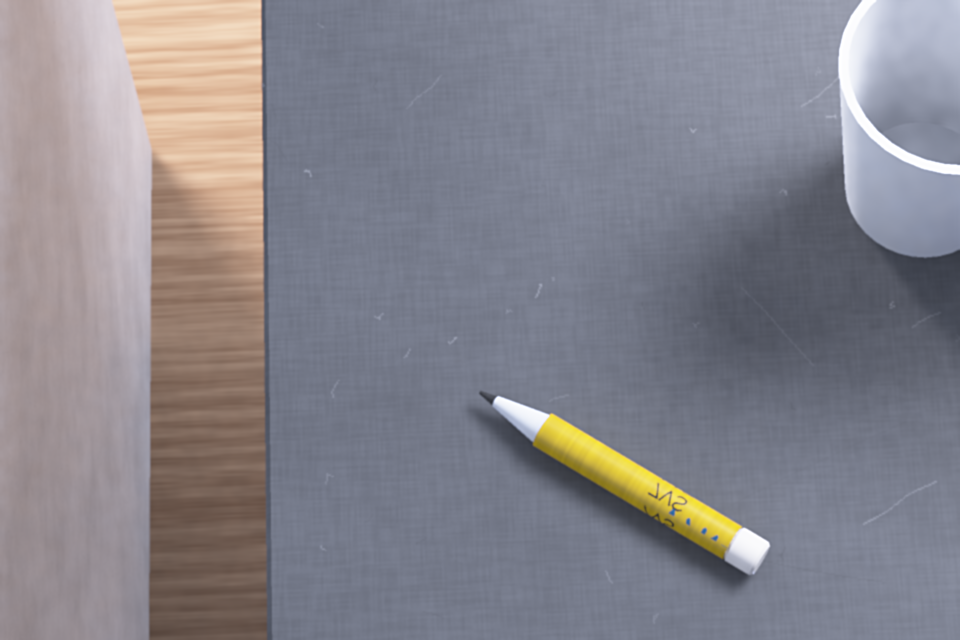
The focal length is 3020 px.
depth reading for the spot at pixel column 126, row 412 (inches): 74
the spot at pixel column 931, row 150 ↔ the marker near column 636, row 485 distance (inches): 7
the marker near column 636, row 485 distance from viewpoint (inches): 43
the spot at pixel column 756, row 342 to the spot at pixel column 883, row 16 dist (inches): 5
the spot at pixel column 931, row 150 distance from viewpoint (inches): 45
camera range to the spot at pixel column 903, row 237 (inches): 44
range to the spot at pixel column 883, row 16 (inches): 42
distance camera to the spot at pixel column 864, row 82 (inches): 43
